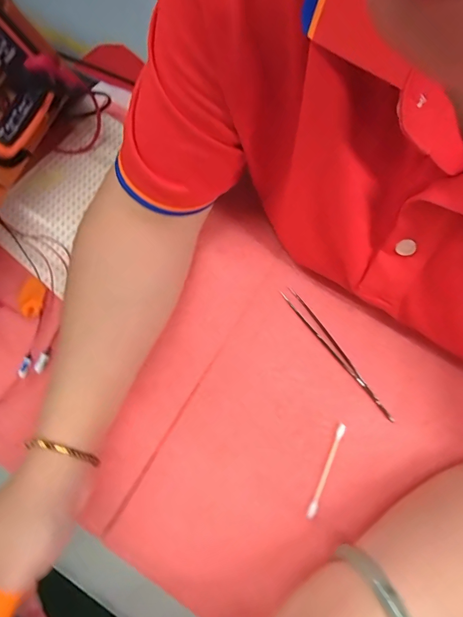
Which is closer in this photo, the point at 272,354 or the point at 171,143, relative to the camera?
the point at 171,143

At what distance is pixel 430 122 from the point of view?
0.528 ft

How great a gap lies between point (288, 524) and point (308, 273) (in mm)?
202

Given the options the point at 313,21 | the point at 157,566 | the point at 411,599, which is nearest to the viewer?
the point at 313,21

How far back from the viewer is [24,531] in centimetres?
20.1

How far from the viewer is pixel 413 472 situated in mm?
276

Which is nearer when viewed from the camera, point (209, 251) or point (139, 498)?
point (139, 498)

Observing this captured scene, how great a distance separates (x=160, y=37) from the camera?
0.196 m

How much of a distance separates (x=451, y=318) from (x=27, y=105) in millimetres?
358

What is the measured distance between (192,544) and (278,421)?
0.363ft

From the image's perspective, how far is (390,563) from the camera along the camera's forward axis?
226 mm

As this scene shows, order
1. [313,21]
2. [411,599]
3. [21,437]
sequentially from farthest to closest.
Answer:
1. [21,437]
2. [411,599]
3. [313,21]

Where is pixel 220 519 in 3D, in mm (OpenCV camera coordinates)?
(-8, 160, 272)

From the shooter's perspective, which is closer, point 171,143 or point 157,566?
point 171,143

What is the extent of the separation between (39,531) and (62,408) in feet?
0.228

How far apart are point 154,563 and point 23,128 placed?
353 millimetres

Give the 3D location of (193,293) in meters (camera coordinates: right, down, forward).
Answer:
(-0.034, -0.014, 0.321)

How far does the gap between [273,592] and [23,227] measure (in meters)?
0.372

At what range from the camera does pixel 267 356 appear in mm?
307

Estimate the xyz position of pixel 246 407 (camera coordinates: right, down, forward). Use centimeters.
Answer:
(1.3, 8.2, 29.6)

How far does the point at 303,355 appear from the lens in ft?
0.998

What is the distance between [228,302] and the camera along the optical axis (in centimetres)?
32.0

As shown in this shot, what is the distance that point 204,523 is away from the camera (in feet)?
0.892
